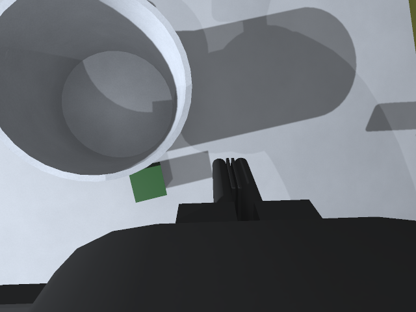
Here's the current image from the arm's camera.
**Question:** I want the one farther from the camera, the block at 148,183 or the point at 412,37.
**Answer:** Between the point at 412,37 and the block at 148,183, the one that lies farther from the camera is the point at 412,37.

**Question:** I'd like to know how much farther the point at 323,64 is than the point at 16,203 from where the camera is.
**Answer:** Relative to the point at 16,203, the point at 323,64 is further back by 47 mm.

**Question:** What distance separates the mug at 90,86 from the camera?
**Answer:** The camera is separated from the mug at 90,86 by 188 mm.

